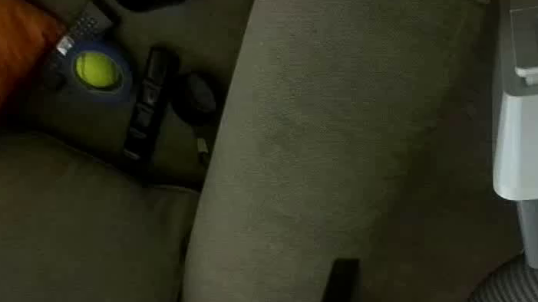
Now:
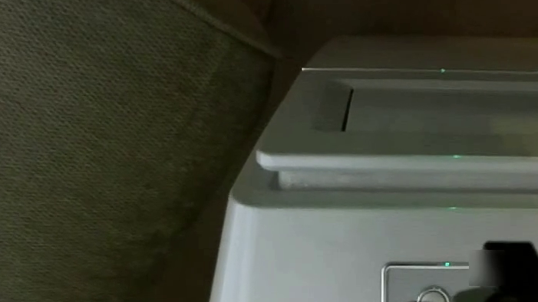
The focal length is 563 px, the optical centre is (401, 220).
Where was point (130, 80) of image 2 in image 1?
[419, 37]
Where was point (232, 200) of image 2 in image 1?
[506, 94]
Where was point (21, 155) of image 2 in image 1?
[366, 89]
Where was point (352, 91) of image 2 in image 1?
out of view
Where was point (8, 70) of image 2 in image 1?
[358, 43]
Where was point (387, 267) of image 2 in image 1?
out of view
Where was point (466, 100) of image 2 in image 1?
out of view
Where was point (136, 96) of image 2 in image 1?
[423, 46]
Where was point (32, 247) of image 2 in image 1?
[371, 141]
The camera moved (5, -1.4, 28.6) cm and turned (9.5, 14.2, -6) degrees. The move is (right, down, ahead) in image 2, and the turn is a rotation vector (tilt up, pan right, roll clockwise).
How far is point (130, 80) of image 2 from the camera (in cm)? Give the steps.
Match in image 1: (419, 37)
Lens distortion: small
Corrected for the turn = (419, 37) rotated by (-9.5, -14.2, 6) degrees = (294, 129)
Disparity in x = 294 − 130 = 164 px
Pixels from centre = 294 − 401 = -107 px
Depth = (focal length × move right − pixels from centre × move ahead) / disparity = (563 × 5 − (-107) × 28.6) / 164 = (2815 − (-3060.2)) / 164 = 5875.2 / 164 = 35.8 cm
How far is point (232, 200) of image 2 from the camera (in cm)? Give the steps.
Match in image 1: (506, 94)
Lens distortion: small
Corrected for the turn = (506, 94) rotated by (-9.5, -14.2, 6) degrees = (372, 195)
Disparity in x = 372 − 232 = 140 px
Pixels from centre = 372 − 401 = -29 px
Depth = (focal length × move right − pixels from centre × move ahead) / disparity = (563 × 5 − (-29) × 28.6) / 140 = (2815 − (-829.4)) / 140 = 3644.4 / 140 = 26.0 cm
